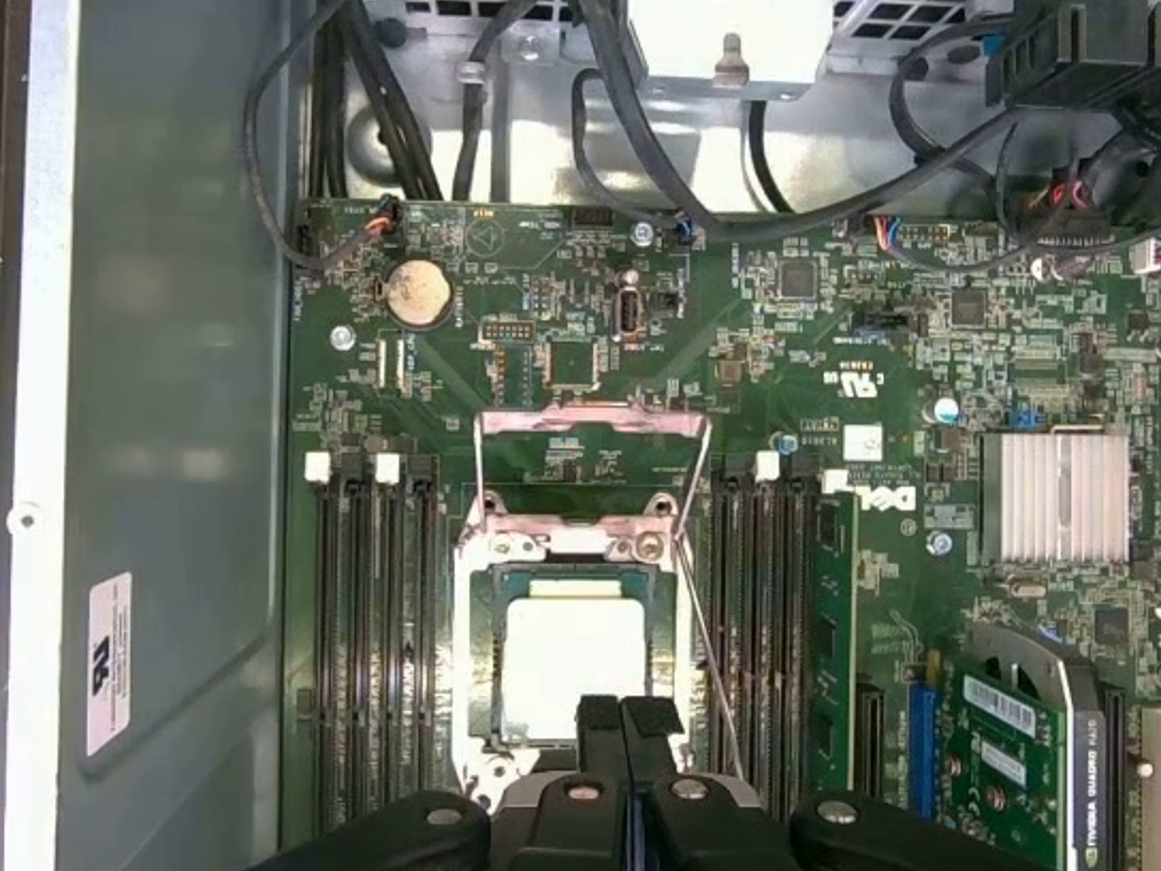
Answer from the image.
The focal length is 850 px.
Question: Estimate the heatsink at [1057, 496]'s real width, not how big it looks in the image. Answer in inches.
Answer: Around 1.9 in.

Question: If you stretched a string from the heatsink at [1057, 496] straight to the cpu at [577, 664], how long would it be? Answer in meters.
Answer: Around 0.166 m.

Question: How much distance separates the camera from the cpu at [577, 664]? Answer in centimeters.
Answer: Around 26.4 cm.

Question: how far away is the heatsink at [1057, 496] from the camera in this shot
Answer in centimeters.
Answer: Around 27.4 cm.

